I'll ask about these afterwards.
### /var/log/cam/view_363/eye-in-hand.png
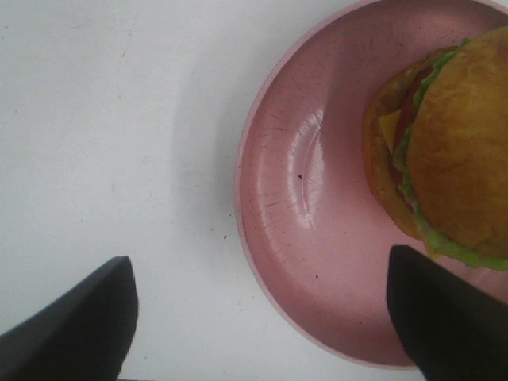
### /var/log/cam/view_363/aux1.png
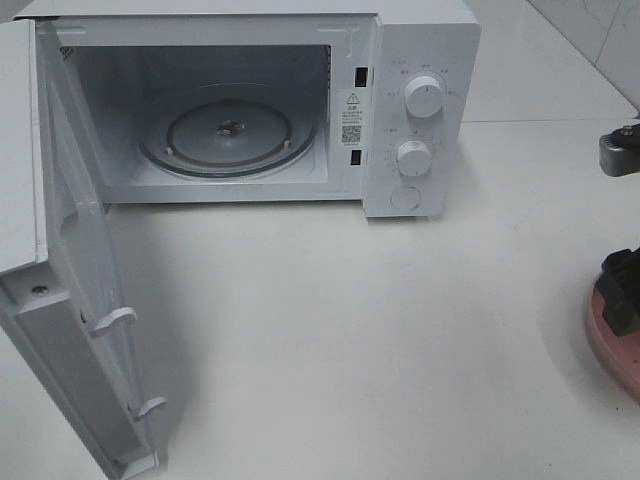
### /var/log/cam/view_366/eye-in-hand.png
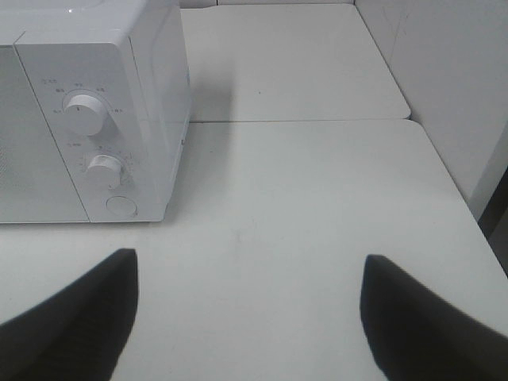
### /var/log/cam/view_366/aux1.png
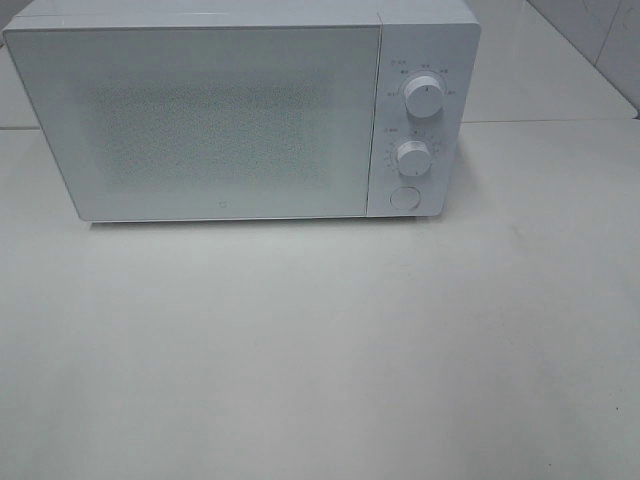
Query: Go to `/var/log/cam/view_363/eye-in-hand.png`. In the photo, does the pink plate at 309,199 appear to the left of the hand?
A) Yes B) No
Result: B
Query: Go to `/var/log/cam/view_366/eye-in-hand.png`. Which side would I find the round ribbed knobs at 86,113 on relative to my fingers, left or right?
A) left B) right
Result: A
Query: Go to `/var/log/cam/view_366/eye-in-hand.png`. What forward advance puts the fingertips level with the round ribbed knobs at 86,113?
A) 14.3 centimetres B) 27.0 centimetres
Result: B
